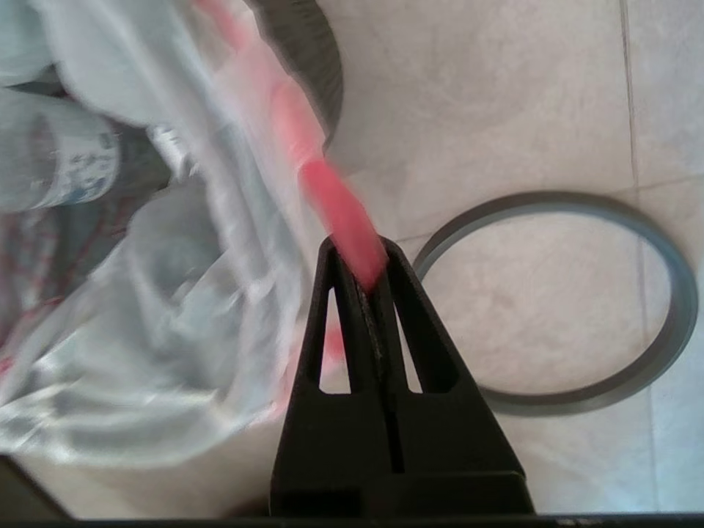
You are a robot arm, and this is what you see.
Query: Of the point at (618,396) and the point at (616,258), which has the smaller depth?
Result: The point at (616,258) is nearer the lens.
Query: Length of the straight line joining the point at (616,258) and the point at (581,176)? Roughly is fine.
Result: Roughly 3 inches in a straight line.
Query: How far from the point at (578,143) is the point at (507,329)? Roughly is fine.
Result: Around 7 inches, point to point.
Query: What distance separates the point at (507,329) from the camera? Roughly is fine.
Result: Looks like 18 inches.
